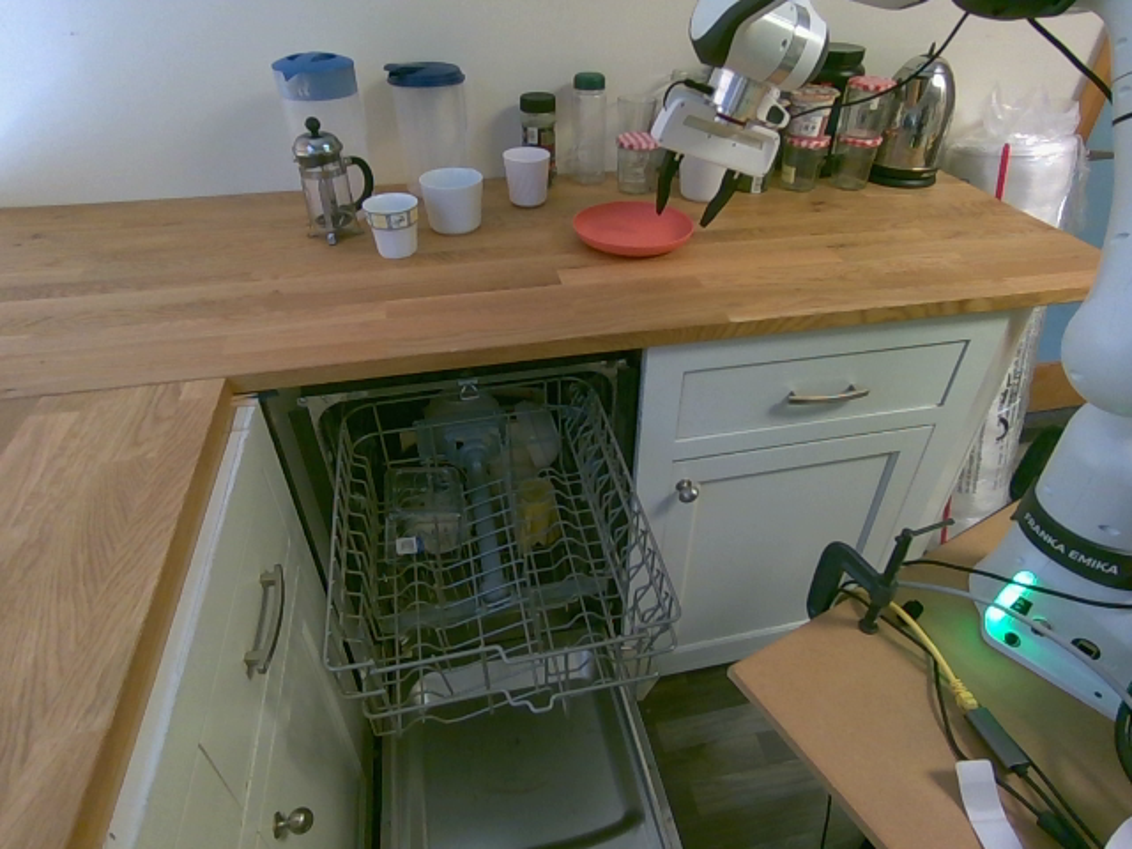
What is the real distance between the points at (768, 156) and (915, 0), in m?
0.363
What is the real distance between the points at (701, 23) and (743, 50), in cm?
6.2
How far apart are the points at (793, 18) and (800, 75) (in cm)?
6.6
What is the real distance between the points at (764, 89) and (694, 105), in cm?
10.1
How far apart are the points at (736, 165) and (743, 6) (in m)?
0.286
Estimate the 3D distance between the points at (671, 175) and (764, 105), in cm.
16.1
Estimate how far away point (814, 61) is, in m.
0.880
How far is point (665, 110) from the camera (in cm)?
100.5
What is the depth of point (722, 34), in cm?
84.2
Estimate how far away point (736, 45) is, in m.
0.857
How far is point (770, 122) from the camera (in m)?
1.025
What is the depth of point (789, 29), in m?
0.857
